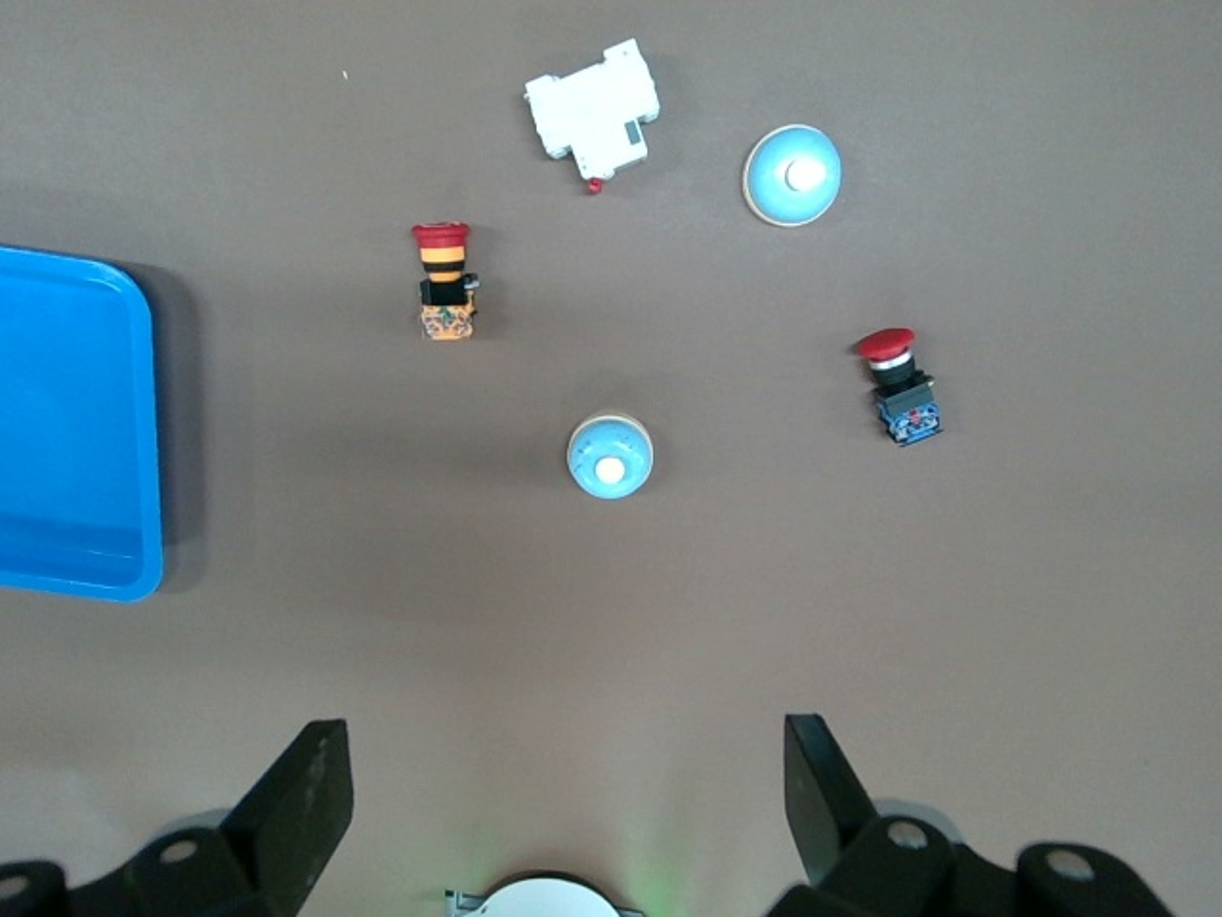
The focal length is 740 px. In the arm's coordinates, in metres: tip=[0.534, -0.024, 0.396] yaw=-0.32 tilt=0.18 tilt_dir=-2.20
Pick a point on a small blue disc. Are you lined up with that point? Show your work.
Small blue disc: at (791, 172)
Going straight down, the gripper lands at: (624, 388)
Error right in the image ≈ 0.105 m
Error up in the image ≈ 0.143 m
Image right, in the arm's axes = (cos(yaw), sin(yaw)) = (cos(-0.32), sin(-0.32)) = (0.949, -0.315)
Image up, in the arm's axes = (-sin(yaw), cos(yaw)) = (0.315, 0.949)
Move = error right × image right + error up × image up = 0.105 × (0.949, -0.315) + 0.143 × (0.315, 0.949) = (0.145, 0.103) m
Target = tip + move = (0.534, -0.024) + (0.145, 0.103) = (0.679, 0.079) m
Distance to move = √(0.145² + 0.103²) = 0.178 m
Lined up (within 0.02 m)? 0.178 ≥ 0.02, so no
